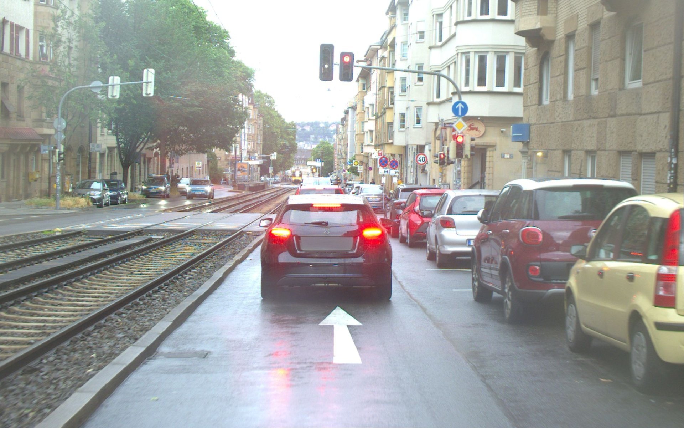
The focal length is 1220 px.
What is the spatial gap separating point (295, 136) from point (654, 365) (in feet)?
24.5

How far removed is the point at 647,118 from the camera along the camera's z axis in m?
25.9

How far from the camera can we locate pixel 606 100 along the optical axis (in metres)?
29.8

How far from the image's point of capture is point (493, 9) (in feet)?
198

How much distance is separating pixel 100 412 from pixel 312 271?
757 centimetres

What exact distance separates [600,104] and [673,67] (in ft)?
21.3

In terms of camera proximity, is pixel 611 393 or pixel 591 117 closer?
pixel 611 393

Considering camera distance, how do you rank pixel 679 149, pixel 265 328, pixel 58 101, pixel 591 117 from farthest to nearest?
pixel 58 101, pixel 591 117, pixel 679 149, pixel 265 328

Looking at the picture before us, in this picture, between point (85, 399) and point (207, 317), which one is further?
point (207, 317)

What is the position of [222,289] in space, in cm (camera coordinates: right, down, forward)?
(-168, 114, 1749)

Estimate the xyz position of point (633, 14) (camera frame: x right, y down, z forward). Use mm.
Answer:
(6609, -4364, 27447)

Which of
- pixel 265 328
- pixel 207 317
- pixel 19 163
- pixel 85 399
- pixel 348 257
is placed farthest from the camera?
pixel 19 163

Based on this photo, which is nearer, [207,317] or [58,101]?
[207,317]

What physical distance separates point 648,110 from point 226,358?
55.5 ft

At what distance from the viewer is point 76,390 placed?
359 inches

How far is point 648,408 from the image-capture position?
892 centimetres

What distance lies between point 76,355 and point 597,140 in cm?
2192

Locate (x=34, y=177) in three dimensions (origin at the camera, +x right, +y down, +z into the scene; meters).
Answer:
(-16.66, -1.75, 66.58)

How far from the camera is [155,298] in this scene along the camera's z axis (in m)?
16.5

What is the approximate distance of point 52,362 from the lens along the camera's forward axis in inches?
416

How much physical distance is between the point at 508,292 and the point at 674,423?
486cm

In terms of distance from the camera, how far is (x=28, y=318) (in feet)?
47.2

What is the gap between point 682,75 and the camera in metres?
23.5
